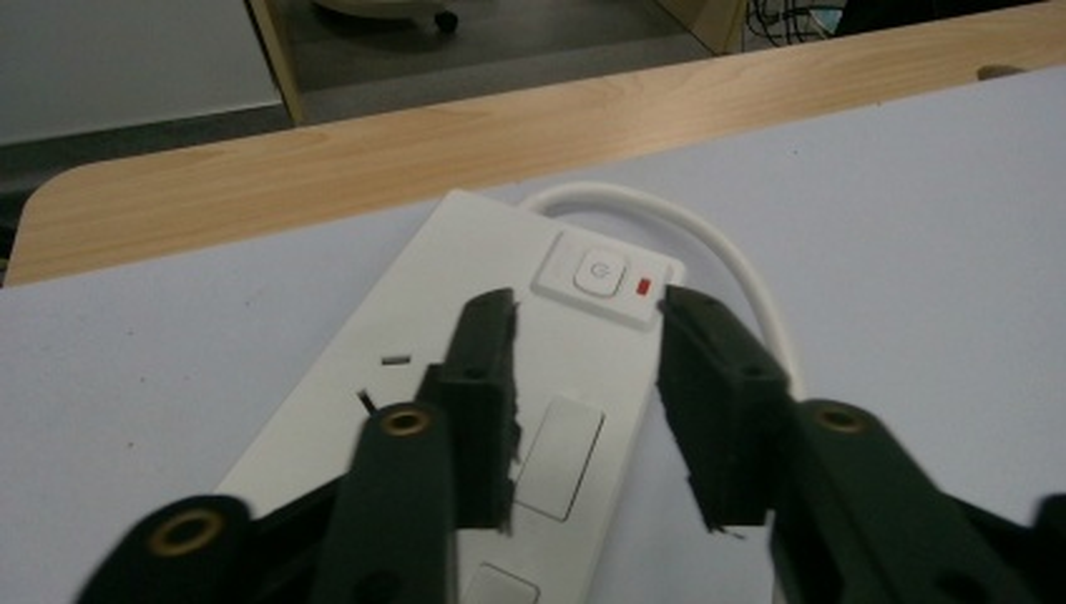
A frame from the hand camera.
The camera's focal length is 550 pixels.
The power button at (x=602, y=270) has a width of 1.3 cm.
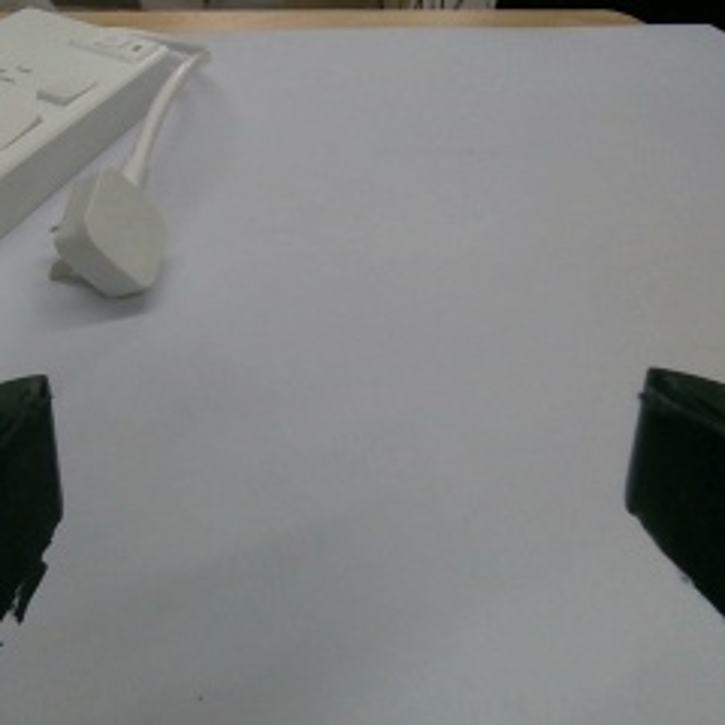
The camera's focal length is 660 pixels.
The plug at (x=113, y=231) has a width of 3.7 cm.
